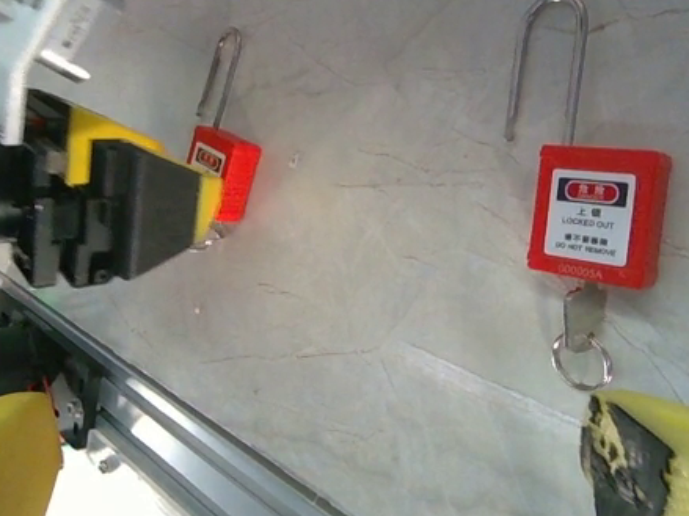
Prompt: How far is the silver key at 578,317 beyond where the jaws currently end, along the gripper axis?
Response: Estimated 10.9 cm.

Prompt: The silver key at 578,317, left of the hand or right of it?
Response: Right, as far as I can tell.

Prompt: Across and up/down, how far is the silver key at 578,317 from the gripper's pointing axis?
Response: It's 9.4 cm to the right and 6.4 cm down.

